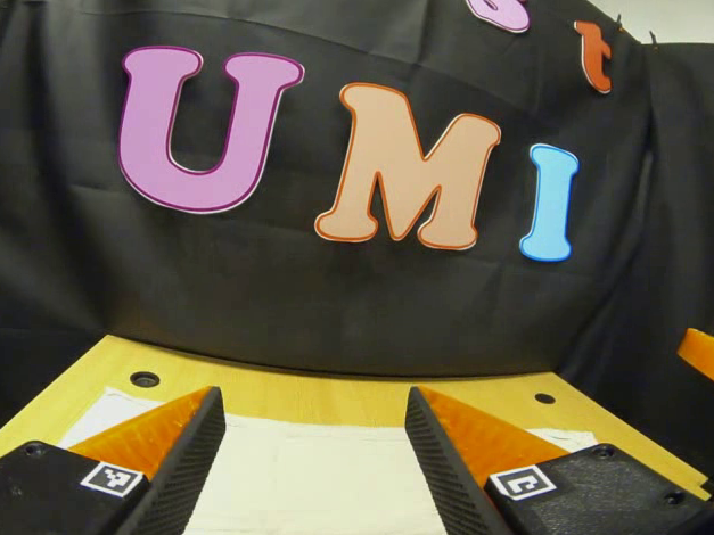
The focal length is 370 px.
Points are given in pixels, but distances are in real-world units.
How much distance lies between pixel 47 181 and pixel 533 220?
1.032 meters

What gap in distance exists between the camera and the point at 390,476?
1.542 ft

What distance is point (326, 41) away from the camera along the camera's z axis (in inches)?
21.72

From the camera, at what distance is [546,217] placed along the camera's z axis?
2.379 ft

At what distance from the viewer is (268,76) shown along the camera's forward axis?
1.807ft

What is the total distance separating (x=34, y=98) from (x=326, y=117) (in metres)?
0.622

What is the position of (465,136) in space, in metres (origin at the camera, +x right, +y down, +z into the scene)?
(0.215, -0.282, 0.641)

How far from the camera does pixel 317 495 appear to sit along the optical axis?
1.346 ft

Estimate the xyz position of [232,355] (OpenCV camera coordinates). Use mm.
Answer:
(-260, 220, 728)

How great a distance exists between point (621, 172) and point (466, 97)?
1.673 ft

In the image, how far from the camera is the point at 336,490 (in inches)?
16.85

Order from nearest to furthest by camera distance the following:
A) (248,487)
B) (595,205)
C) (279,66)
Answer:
1. (248,487)
2. (279,66)
3. (595,205)

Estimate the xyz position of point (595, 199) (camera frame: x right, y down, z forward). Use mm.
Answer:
(594, -170, 749)

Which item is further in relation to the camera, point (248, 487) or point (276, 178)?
point (276, 178)

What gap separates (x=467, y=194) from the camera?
668mm

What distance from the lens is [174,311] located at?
0.671 metres

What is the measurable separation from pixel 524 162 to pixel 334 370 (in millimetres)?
651

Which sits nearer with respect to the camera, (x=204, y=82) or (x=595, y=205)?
(x=204, y=82)

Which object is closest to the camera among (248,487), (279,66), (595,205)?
(248,487)

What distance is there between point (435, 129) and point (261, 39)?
382 mm

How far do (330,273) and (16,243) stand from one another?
28.23 inches

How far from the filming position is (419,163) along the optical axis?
25.39 inches

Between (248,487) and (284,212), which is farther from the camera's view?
(284,212)
